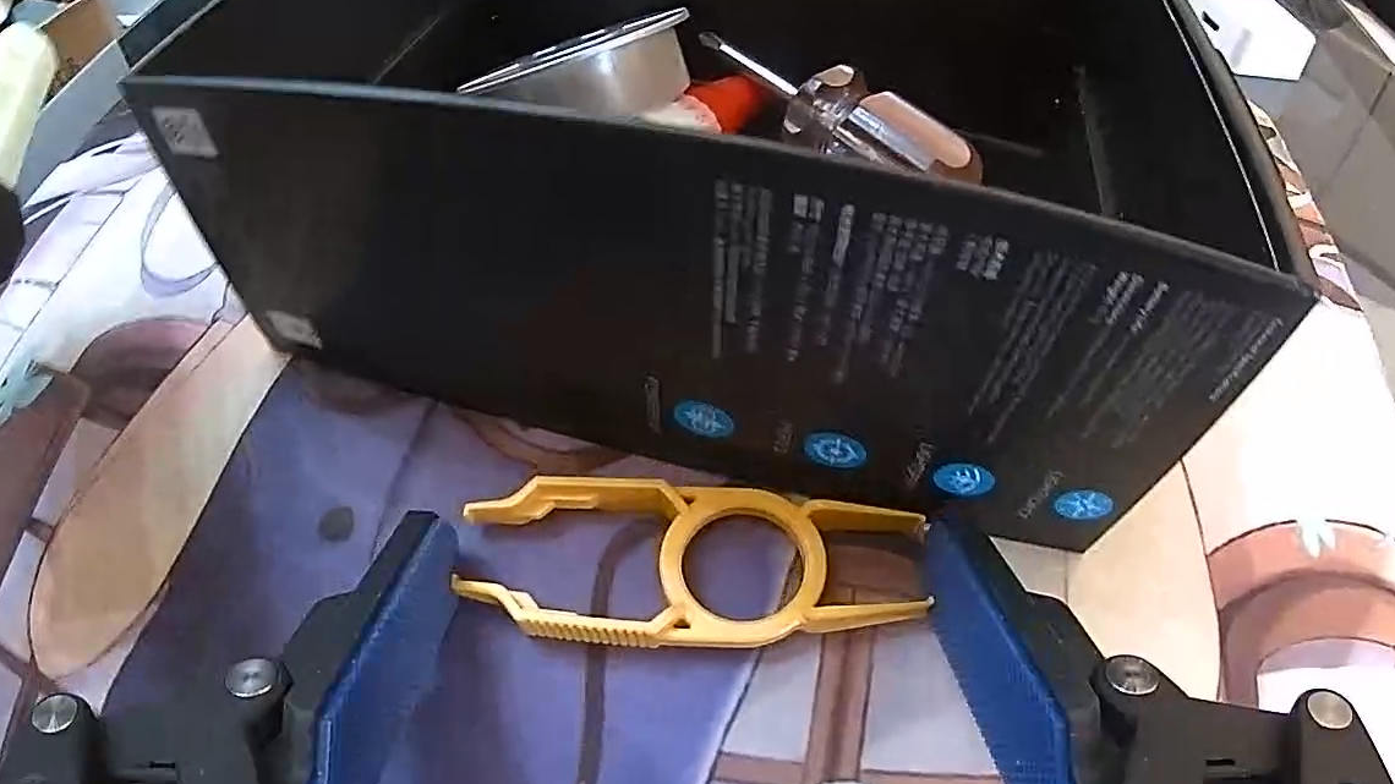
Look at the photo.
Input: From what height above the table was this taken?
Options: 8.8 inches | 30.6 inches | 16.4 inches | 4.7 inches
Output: 4.7 inches
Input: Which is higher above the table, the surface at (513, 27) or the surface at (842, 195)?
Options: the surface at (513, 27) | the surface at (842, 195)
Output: the surface at (842, 195)
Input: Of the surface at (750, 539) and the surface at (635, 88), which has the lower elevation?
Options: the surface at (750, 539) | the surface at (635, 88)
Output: the surface at (750, 539)
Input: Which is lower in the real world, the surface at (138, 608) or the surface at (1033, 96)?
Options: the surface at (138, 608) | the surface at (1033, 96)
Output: the surface at (138, 608)
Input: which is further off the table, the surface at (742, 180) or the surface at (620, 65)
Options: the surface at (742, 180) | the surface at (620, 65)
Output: the surface at (742, 180)
